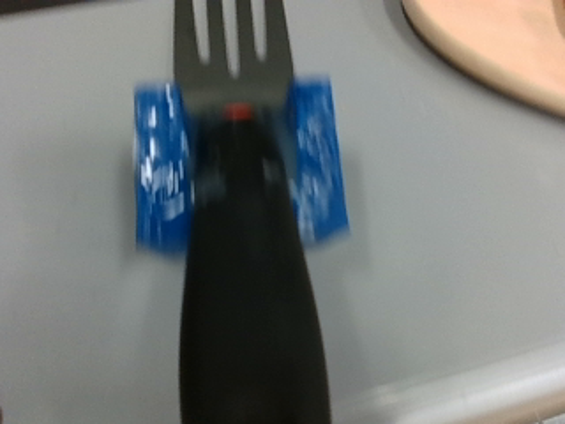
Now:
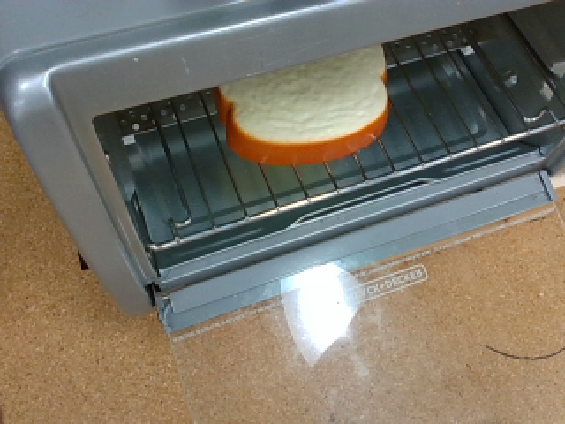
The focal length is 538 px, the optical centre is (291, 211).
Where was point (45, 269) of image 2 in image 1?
out of view
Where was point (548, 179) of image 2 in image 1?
out of view
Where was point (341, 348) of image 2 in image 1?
out of view
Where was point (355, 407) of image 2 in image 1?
out of view
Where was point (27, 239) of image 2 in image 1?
out of view
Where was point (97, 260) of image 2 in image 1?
out of view
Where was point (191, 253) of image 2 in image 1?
out of view
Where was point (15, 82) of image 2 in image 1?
out of view
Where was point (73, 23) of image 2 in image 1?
out of view
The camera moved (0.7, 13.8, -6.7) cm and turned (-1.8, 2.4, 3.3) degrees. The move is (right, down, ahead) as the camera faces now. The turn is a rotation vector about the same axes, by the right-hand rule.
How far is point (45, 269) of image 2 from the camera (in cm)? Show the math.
In image 1: out of view, so can't triangulate
Depth by eye ≈ 40.9 cm
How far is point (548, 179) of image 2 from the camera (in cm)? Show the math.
In image 1: out of view, so can't triangulate
Depth by eye ≈ 39.0 cm
